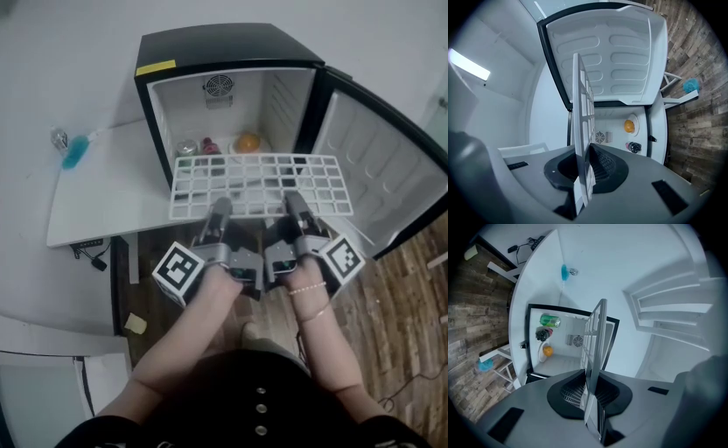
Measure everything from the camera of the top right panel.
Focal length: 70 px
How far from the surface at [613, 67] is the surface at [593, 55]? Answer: ~3.1 in
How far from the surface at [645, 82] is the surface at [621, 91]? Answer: ~4.4 in
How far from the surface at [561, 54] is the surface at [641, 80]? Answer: ~12.1 in
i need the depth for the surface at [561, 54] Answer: It's about 6.8 in away.
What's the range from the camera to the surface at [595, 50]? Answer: Estimated at 6.4 in.
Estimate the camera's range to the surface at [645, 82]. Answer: 7.9 in.
